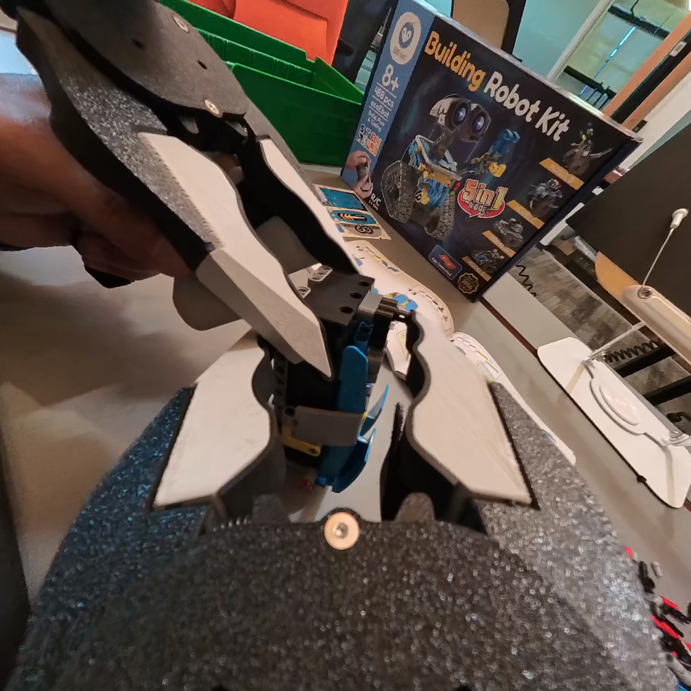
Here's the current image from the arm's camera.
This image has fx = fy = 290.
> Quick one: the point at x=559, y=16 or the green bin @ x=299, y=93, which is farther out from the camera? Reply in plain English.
Farther: the point at x=559, y=16
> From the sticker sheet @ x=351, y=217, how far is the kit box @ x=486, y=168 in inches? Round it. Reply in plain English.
roughly 7 inches
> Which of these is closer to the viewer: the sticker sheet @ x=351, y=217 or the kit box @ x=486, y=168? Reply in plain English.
The kit box is nearer the lens.
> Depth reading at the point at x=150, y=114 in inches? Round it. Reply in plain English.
Estimated at 4 inches.
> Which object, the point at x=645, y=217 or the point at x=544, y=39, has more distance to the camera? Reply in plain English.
The point at x=544, y=39, it's more distant.
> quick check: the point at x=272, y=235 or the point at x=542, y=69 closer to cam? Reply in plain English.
The point at x=272, y=235, by the look of it.
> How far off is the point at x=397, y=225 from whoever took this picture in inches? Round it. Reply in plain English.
Roughly 19 inches.
